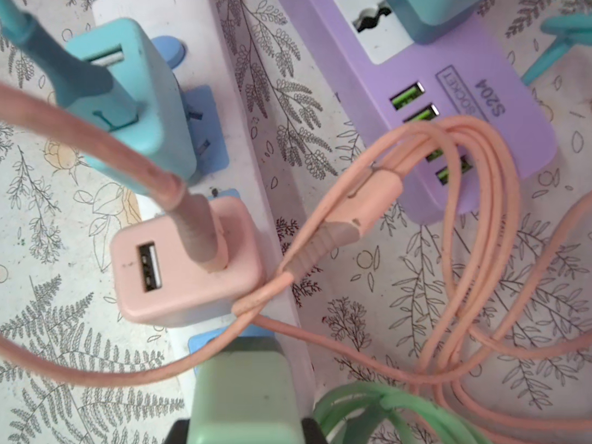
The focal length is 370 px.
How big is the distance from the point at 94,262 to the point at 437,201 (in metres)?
0.154

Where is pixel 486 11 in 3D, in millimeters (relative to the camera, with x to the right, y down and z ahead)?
(84, -89, 184)

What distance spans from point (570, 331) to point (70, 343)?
0.225 metres

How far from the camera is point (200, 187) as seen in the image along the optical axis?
0.144m

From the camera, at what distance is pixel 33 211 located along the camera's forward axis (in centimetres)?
17.1

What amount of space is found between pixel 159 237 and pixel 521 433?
17.0cm

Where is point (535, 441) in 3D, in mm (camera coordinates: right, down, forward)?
(99, 87, 168)

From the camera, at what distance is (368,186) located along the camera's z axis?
0.105m

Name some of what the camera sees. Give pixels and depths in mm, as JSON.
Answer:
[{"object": "green plug", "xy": [241, 426], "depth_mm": 75}, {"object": "pink charger", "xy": [181, 278], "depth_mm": 94}]

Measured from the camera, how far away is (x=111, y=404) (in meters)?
0.163

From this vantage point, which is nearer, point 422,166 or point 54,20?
point 422,166

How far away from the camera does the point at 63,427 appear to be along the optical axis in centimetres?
16.2

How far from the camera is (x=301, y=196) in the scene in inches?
6.84

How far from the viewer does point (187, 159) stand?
0.395ft

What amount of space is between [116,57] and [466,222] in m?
0.152

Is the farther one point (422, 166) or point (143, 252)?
point (422, 166)

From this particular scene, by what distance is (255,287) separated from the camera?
97 millimetres
